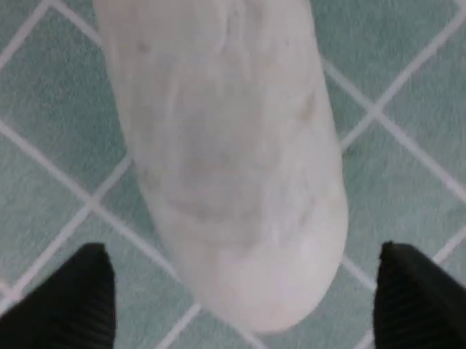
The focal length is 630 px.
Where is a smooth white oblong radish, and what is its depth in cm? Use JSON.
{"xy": [205, 13], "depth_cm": 13.6}
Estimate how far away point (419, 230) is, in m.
0.204
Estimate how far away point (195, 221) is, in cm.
15.2
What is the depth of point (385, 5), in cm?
19.2
